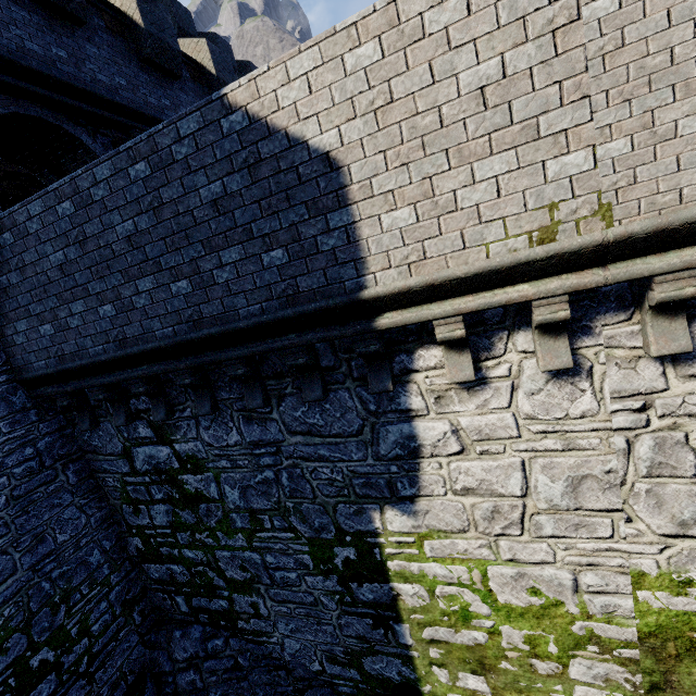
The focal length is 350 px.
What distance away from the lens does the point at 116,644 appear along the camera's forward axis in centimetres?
721

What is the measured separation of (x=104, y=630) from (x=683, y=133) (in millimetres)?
11448

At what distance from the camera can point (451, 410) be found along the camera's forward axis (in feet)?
14.7

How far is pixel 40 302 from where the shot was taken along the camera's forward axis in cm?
564

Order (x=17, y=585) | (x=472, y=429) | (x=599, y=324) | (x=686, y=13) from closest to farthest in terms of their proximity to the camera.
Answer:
(x=686, y=13) < (x=599, y=324) < (x=472, y=429) < (x=17, y=585)

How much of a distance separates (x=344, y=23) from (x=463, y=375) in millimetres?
3743

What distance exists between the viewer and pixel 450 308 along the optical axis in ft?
12.2

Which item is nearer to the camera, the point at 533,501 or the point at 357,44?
the point at 357,44

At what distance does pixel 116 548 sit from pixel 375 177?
8985mm

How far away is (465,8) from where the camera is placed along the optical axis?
2945mm

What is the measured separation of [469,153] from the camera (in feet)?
10.6

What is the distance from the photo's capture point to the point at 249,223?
4.11 metres

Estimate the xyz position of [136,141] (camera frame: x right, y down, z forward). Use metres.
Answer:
(-2.60, -2.54, 4.28)

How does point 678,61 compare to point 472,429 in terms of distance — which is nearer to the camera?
point 678,61

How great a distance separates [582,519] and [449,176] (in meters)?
4.37

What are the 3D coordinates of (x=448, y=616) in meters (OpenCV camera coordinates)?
(1.57, 4.18, 5.43)

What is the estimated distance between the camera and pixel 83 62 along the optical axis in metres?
8.22

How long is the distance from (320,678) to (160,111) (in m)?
14.7

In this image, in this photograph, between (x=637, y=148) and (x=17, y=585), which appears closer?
(x=637, y=148)

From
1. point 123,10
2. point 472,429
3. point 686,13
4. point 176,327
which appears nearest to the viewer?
point 686,13

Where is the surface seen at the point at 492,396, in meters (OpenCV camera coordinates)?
(1.77, 0.59, 4.28)

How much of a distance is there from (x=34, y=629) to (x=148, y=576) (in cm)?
200

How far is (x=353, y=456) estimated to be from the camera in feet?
16.9
